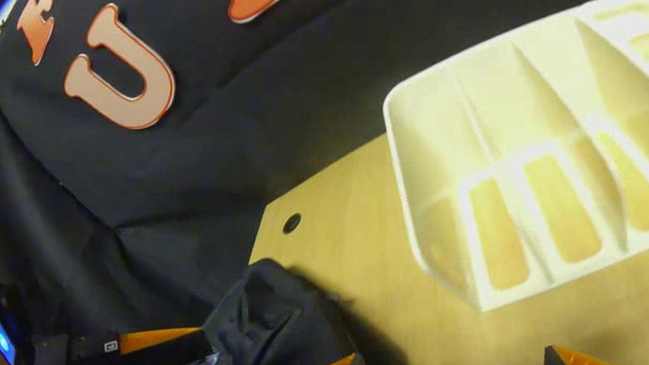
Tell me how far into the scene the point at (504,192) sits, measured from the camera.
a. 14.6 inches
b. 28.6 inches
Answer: a.
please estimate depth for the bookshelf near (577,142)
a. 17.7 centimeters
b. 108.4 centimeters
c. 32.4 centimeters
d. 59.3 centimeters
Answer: c.
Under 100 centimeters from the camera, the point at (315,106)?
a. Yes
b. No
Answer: a.
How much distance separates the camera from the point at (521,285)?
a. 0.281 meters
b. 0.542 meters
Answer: a.
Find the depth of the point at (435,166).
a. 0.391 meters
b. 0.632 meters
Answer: a.
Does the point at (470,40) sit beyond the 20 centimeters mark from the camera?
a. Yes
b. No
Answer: a.
